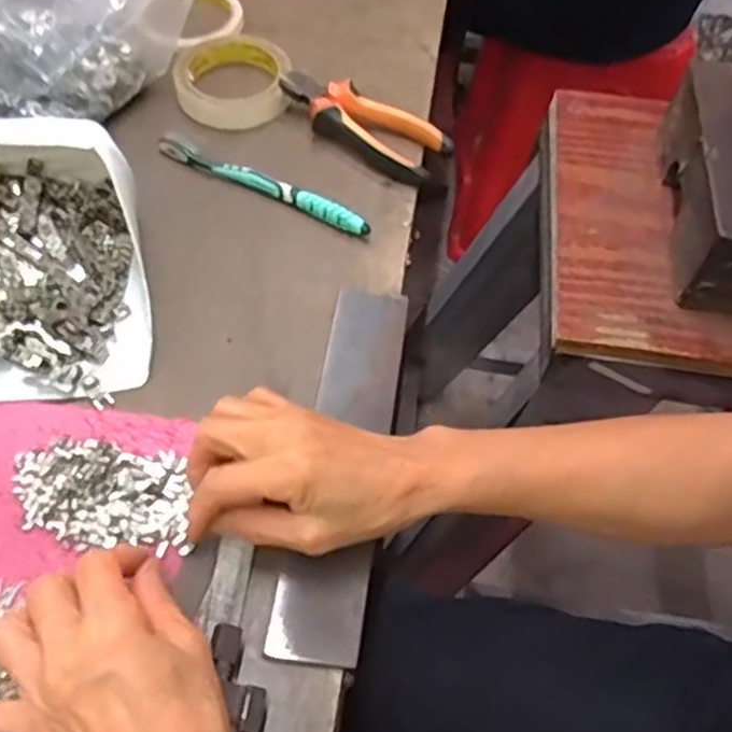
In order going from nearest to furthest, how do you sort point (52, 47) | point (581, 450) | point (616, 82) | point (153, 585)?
point (153, 585) → point (581, 450) → point (52, 47) → point (616, 82)

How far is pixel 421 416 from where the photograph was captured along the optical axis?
1.275 m

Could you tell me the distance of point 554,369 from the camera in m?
0.601

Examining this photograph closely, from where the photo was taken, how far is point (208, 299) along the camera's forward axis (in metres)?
0.523

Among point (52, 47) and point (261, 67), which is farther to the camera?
point (261, 67)

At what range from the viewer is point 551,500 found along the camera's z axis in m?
0.402

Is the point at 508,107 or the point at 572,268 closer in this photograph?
the point at 572,268

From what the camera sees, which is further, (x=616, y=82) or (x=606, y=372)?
(x=616, y=82)

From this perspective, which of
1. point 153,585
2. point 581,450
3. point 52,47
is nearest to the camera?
point 153,585

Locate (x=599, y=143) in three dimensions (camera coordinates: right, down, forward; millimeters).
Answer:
(214, -204, 685)

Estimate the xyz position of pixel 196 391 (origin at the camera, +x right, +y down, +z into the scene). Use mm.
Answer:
(-109, 16, 482)

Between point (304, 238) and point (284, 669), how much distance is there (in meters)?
0.300

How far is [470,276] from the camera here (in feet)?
3.015

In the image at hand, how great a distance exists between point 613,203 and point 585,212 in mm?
30

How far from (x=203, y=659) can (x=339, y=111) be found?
43.0 cm

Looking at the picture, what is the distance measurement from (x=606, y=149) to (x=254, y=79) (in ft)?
1.063

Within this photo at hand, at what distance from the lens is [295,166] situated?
60.8cm

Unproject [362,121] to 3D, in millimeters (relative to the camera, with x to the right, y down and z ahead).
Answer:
(-3, -200, 611)

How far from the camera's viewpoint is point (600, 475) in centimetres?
40.6

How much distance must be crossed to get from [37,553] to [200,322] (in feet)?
0.591

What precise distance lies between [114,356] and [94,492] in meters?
0.100

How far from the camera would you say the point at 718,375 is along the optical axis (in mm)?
563

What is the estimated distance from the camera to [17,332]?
465mm
